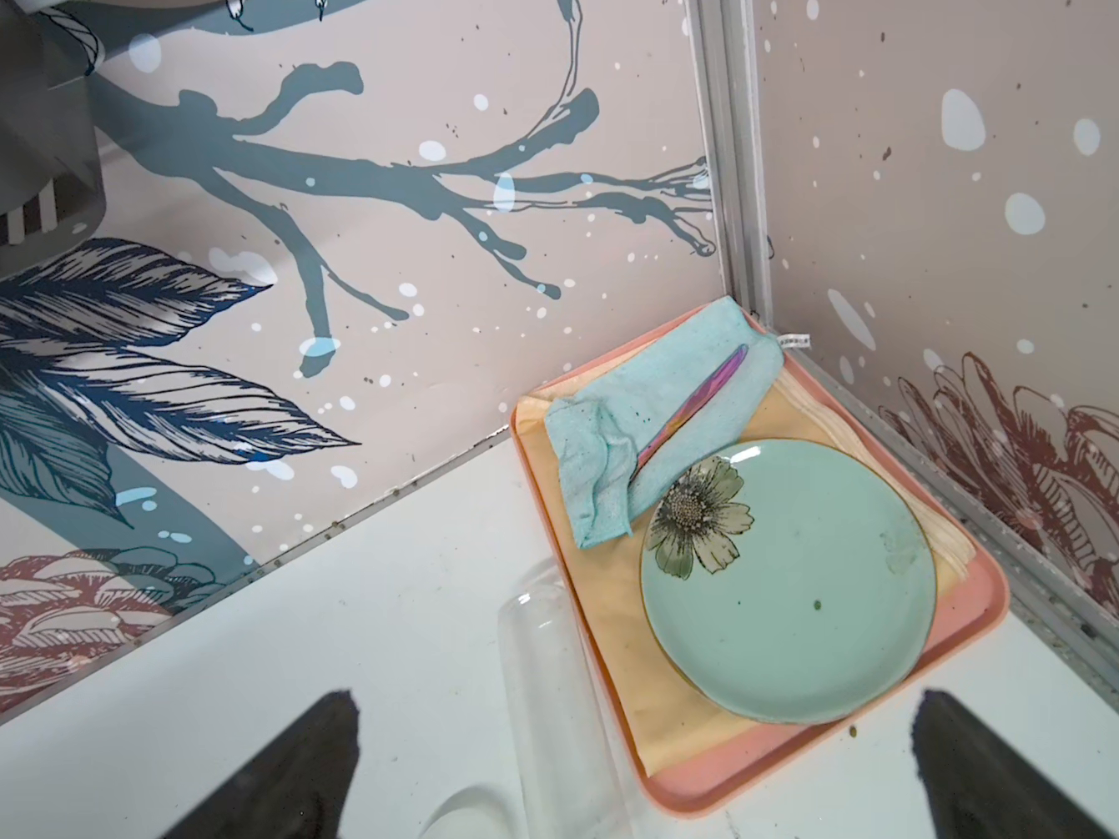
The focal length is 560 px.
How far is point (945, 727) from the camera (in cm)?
8.3
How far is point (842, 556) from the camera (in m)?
0.398
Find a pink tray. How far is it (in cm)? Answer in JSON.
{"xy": [737, 779], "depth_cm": 33.6}
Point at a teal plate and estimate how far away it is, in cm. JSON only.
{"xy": [789, 590], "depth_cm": 39.2}
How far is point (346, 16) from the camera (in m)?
0.373
